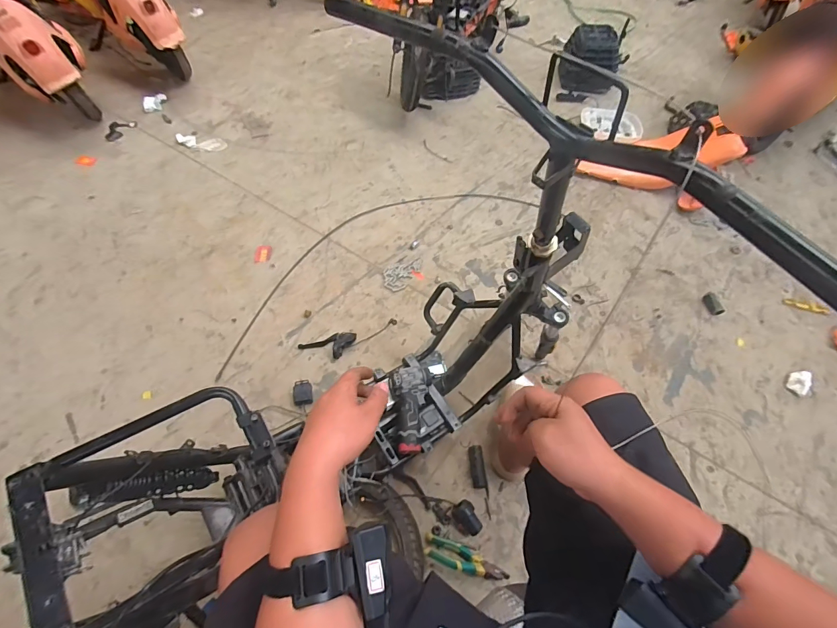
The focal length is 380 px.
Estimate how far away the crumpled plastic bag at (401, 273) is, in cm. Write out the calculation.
Edge pixels: (382, 282), (421, 265)
Real span across the line of sight ~ 14.6 cm
Span in pixels = sqrt((421 - 382)**2 + (282 - 265)**2) = 43 px
Depth = focal length * real span / span in pixels = 380 * 14.6 / 43 = 129.0 cm
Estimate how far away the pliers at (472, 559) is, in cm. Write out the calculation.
Edge pixels: (425, 546), (509, 576)
Real span across the line of sight ~ 19.8 cm
Span in pixels = sqrt((509 - 425)**2 + (576 - 546)**2) = 89 px
Depth = focal length * real span / span in pixels = 380 * 19.8 / 89 = 84.5 cm
